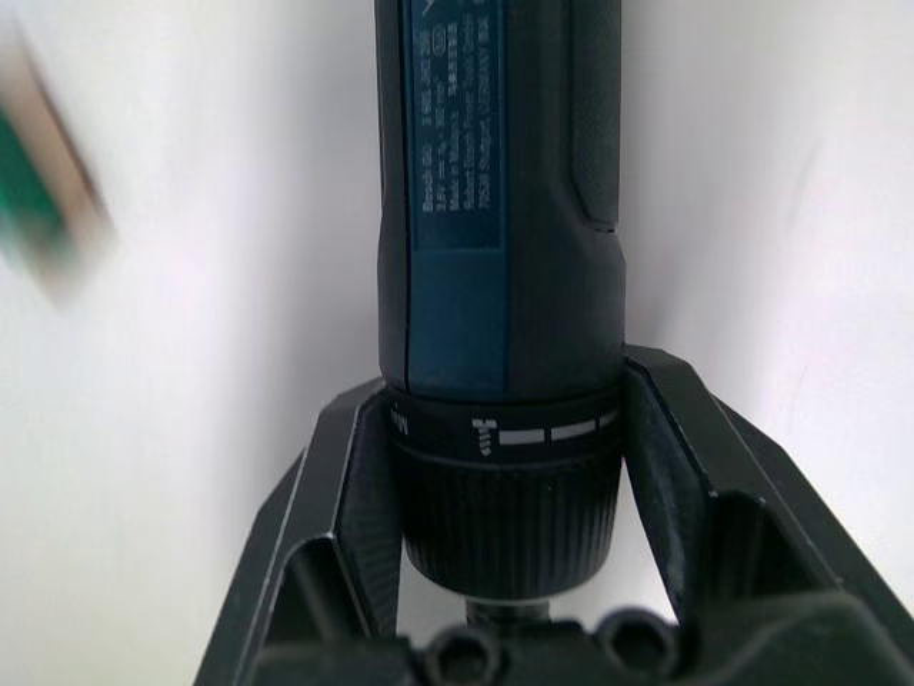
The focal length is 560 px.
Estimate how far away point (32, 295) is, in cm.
15.7
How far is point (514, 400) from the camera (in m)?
0.073
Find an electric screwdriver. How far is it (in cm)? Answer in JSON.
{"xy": [503, 267], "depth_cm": 7.2}
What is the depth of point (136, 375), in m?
0.153
